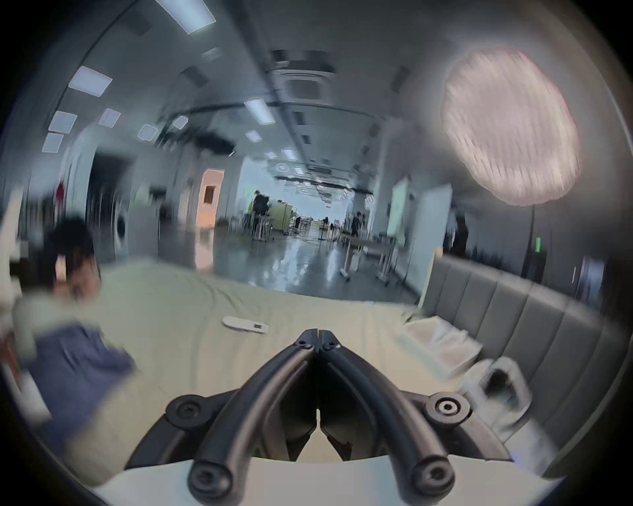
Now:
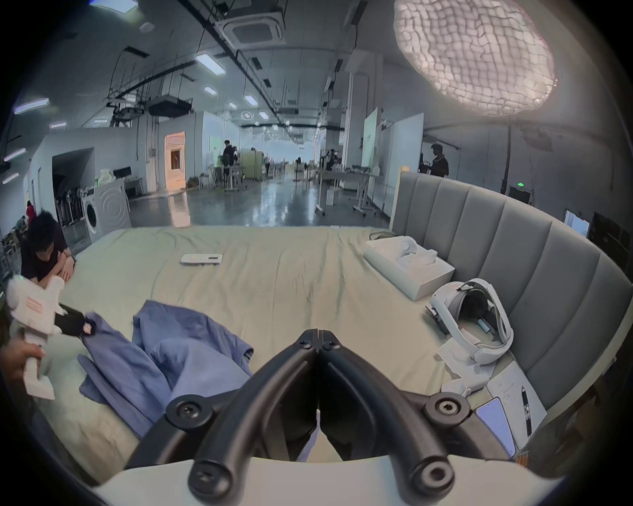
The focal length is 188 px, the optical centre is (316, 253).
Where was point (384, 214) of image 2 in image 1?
[406, 284]
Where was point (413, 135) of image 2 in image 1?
[440, 208]
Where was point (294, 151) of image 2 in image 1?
[321, 209]
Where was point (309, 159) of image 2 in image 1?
[334, 219]
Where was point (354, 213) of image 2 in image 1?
[376, 282]
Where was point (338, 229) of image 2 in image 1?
[372, 306]
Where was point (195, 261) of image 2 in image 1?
[239, 326]
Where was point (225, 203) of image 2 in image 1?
[250, 251]
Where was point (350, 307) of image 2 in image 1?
hidden
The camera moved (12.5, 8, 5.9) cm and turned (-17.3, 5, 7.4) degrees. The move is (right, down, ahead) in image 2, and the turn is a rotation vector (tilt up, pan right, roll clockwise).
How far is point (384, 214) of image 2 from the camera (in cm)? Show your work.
In image 1: (406, 284)
Lens distortion: too large to triangulate
Estimated depth ~ 356.8 cm
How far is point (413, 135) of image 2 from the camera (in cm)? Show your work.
In image 1: (440, 208)
Lens distortion: too large to triangulate
Estimated depth ~ 218.1 cm
